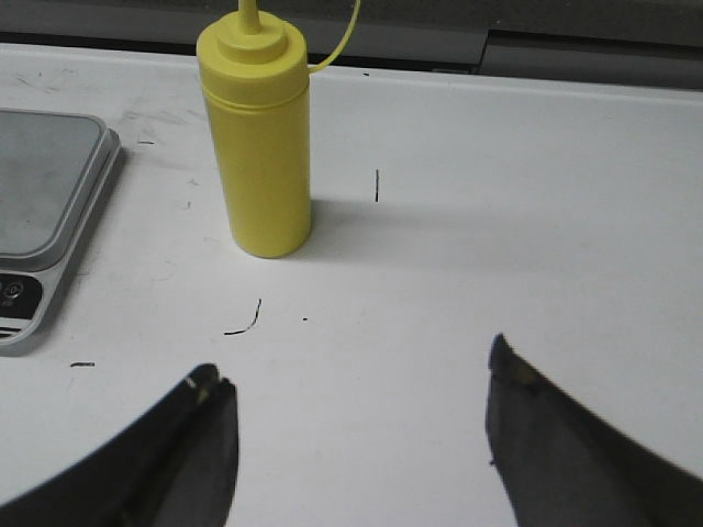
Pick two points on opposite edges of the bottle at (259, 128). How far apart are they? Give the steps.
True span ≈ 5.9 cm
Edges: (212, 138), (309, 118)
Apparent span = sqrt((309 - 212)^2 + (138 - 118)^2) = 99 px
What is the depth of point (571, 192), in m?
0.47
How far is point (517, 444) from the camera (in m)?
0.10
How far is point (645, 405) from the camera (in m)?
0.36
